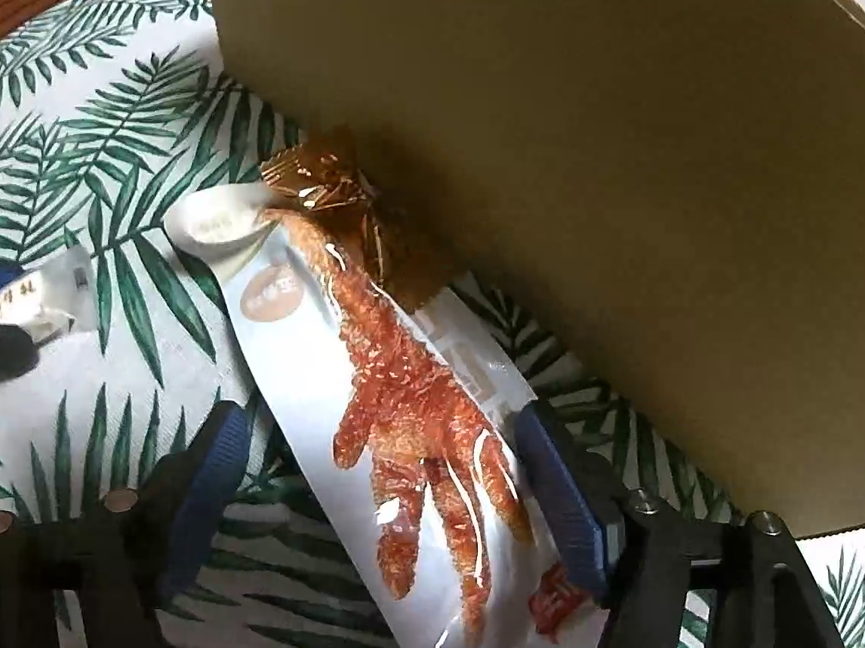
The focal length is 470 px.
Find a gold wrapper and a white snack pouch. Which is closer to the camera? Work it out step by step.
Gold wrapper: at (319, 173), depth ≈ 13.4 cm
White snack pouch: at (395, 412), depth ≈ 10.4 cm
Compare the depths: 10.4 < 13.4
Answer: white snack pouch
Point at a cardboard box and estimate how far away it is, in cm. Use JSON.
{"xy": [638, 115], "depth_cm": 7.1}
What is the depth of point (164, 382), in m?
0.125
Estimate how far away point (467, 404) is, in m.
0.105
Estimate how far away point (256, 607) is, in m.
0.097
